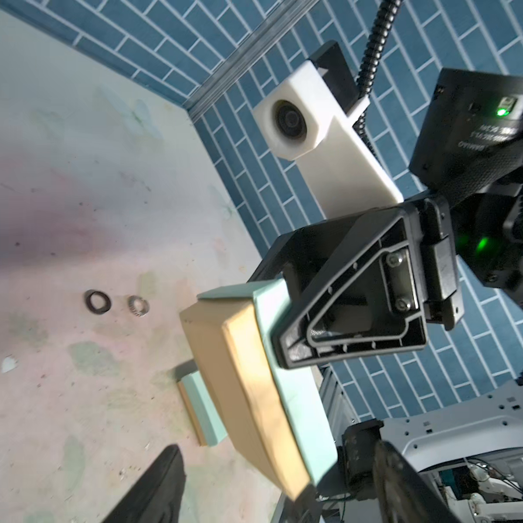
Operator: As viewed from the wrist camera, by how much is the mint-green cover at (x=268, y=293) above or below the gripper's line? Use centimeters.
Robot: 3.6 cm up
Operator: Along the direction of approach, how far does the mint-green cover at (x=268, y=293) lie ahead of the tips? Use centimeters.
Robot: 3.1 cm
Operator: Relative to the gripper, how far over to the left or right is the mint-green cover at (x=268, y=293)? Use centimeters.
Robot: 0.4 cm left
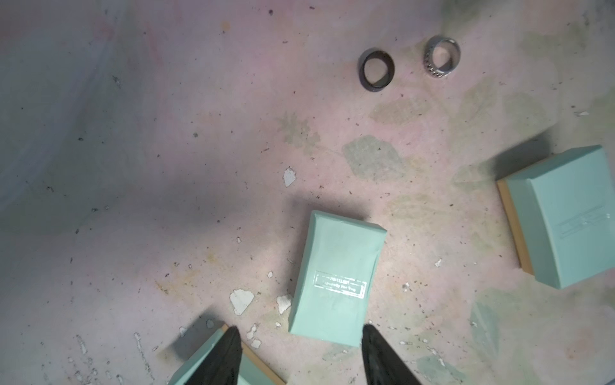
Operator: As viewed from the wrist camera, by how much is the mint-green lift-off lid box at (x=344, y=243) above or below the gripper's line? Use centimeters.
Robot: 0.4 cm up
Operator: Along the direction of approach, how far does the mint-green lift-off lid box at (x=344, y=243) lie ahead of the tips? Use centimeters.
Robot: 5.2 cm
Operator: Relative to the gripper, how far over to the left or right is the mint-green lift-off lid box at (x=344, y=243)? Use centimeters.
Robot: 2.9 cm right
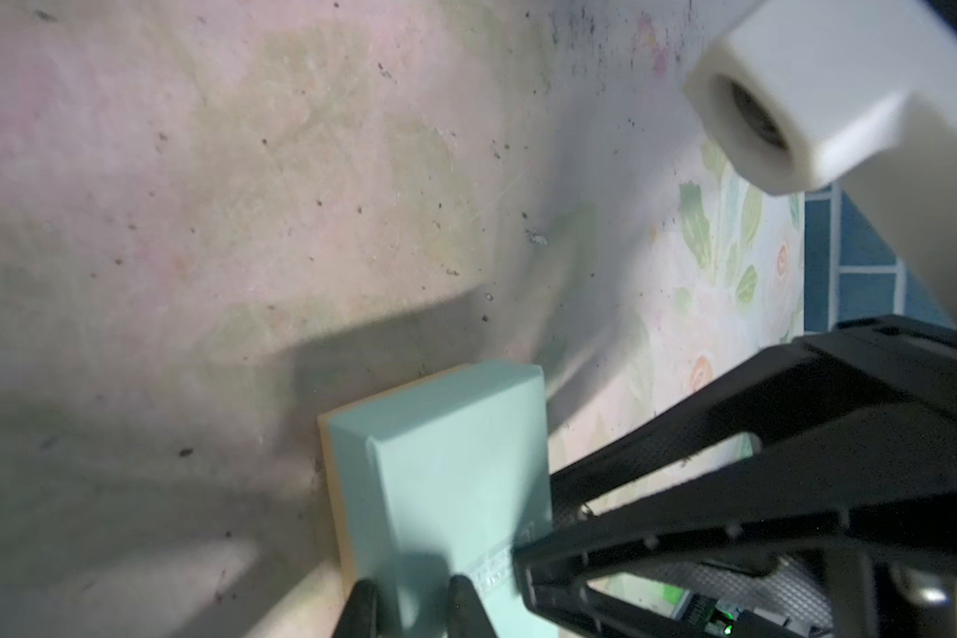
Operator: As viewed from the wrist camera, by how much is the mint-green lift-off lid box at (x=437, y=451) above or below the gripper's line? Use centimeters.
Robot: 2.8 cm up
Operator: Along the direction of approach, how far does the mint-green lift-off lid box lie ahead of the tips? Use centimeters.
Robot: 0.6 cm
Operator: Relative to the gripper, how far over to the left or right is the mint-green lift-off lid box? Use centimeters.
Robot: 0.5 cm right
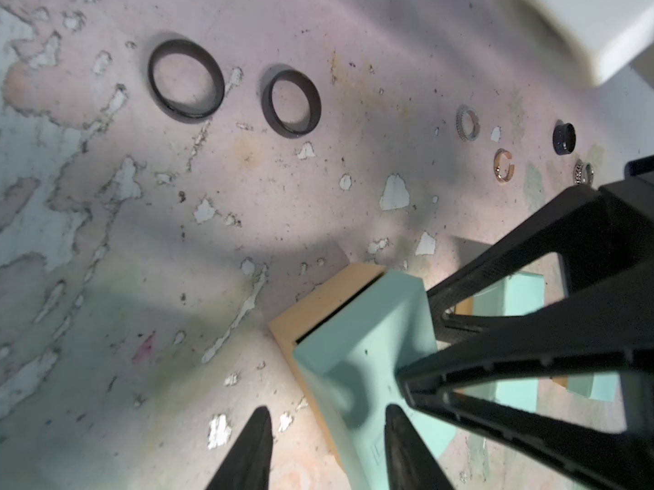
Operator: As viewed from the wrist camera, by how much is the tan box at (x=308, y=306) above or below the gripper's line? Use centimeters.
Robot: 0.8 cm up
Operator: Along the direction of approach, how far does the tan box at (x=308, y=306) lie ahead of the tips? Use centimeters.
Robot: 3.6 cm
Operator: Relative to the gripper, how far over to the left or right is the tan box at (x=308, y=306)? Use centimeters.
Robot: 0.8 cm left
